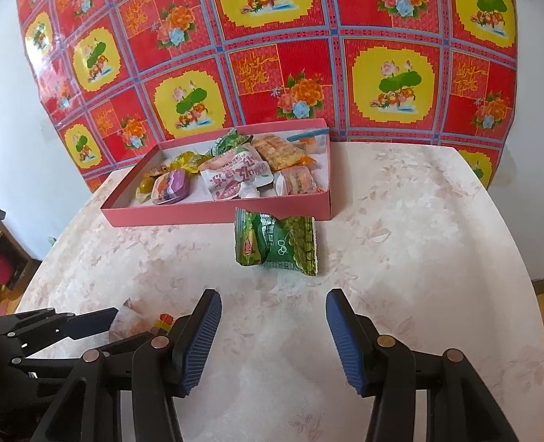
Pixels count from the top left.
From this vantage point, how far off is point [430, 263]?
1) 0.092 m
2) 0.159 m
2
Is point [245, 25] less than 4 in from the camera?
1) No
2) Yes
1
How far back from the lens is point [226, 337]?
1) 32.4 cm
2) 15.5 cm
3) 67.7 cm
2
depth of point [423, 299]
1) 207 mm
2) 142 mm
2
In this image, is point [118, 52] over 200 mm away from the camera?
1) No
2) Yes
2
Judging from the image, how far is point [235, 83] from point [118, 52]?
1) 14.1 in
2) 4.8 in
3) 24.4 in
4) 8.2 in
4
